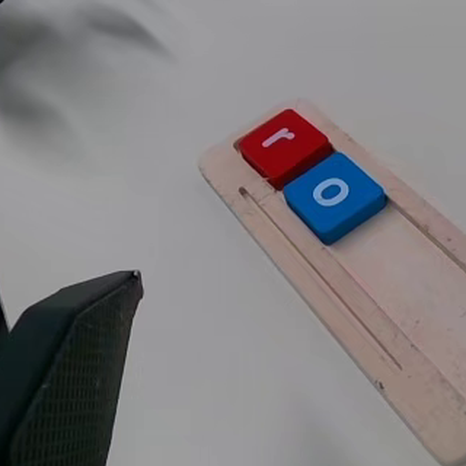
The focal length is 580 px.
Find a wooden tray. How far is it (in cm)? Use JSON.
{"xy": [431, 316], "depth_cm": 21.3}
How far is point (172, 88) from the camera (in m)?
0.322
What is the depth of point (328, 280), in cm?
23.0
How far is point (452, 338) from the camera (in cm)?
20.6
